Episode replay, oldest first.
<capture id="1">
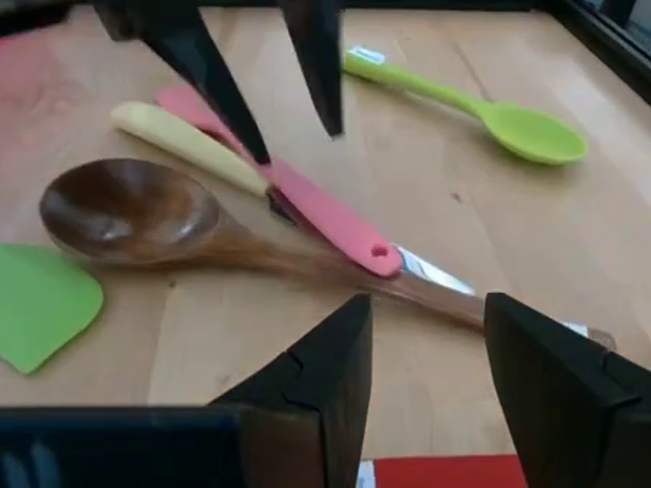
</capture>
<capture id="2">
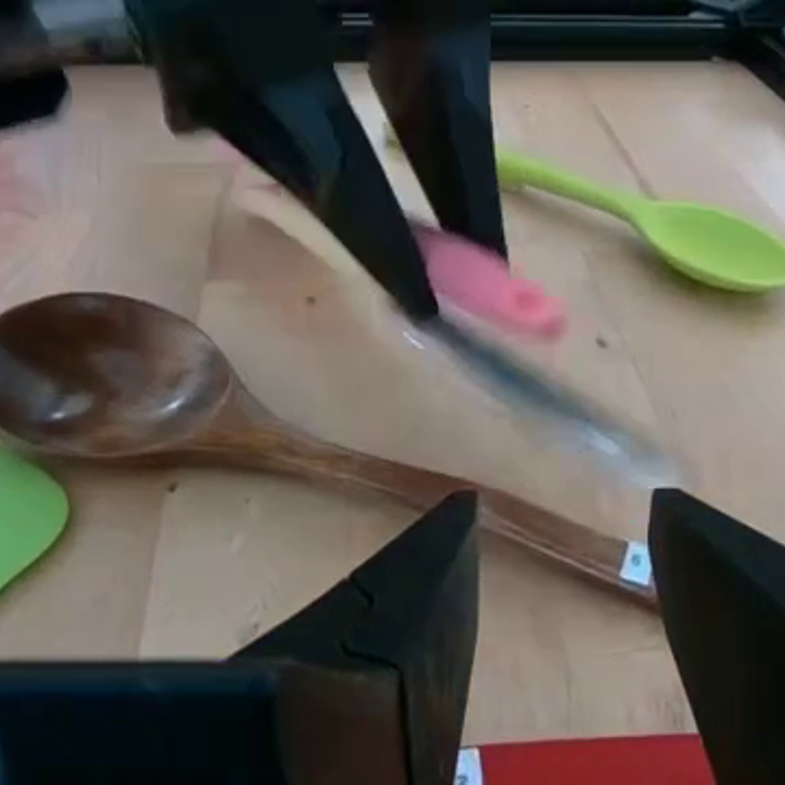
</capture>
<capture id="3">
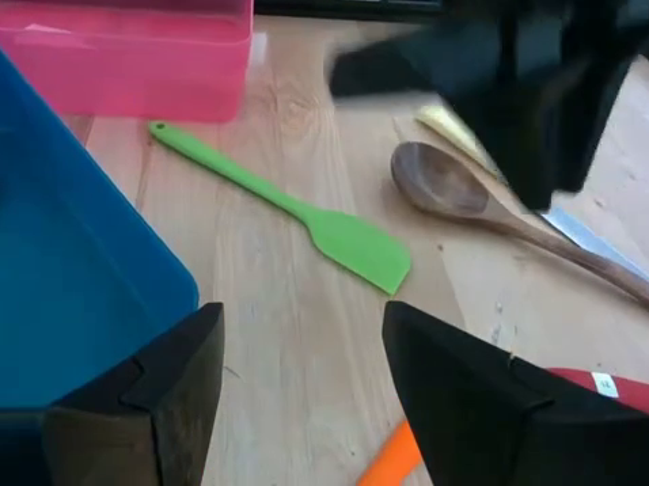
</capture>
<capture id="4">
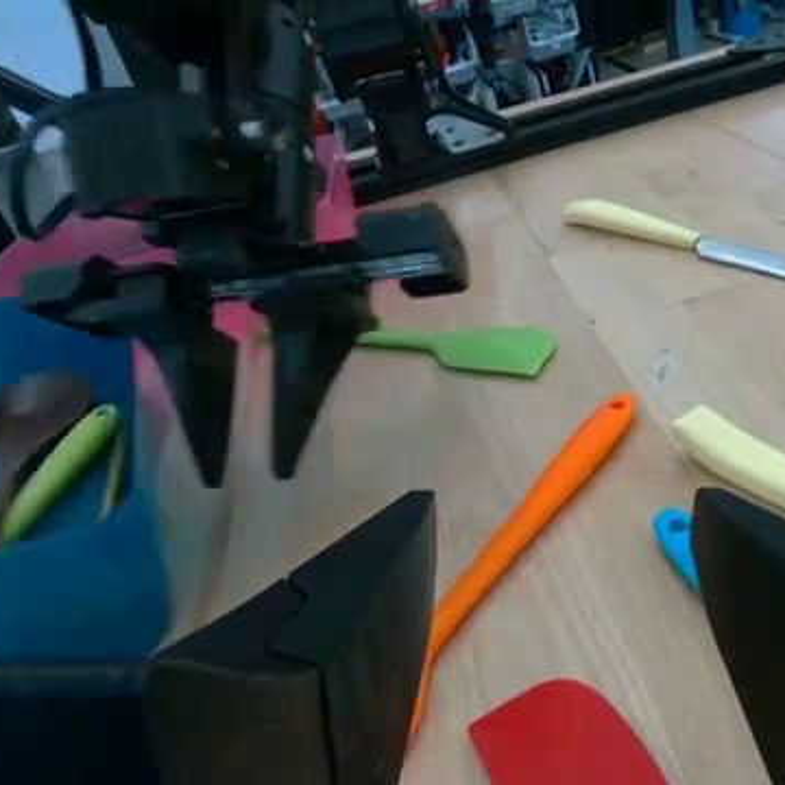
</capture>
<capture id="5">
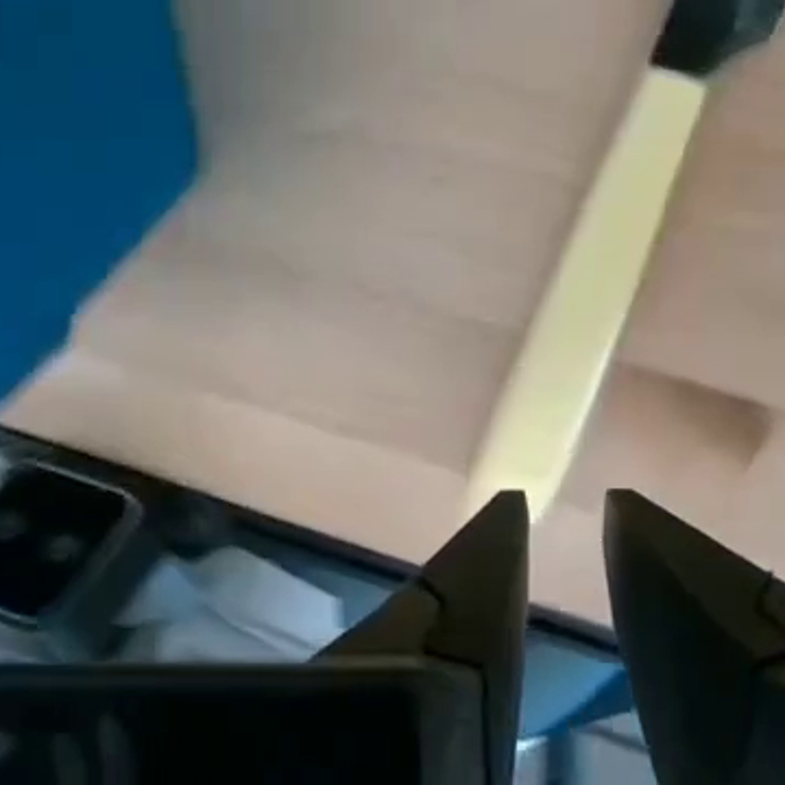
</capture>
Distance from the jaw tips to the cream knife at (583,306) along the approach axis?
24 mm

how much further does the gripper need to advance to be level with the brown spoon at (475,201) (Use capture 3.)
196 mm

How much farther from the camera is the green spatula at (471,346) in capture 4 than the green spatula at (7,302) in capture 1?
205 mm

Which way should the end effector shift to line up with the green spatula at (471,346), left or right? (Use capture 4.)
Left

